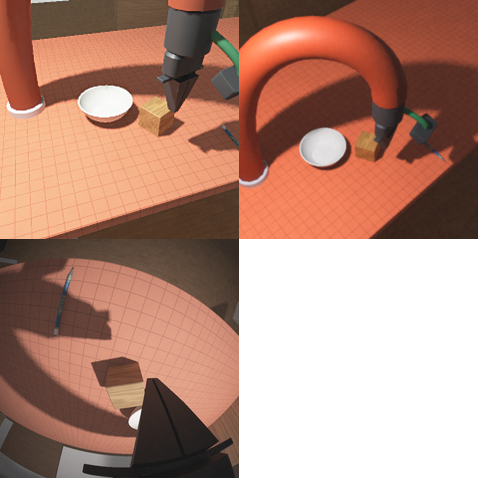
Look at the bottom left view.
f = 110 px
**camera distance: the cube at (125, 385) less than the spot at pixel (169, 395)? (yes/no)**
no

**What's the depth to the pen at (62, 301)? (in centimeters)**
Depth: 14.5 cm.

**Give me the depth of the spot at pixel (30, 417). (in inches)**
Around 13.8 in.

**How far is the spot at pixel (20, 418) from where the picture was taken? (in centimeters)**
Approximately 38.3 cm.

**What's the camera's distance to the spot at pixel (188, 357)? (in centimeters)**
I'd say 20.0 cm.

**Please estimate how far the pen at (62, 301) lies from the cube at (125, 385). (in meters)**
Close to 0.161 m.

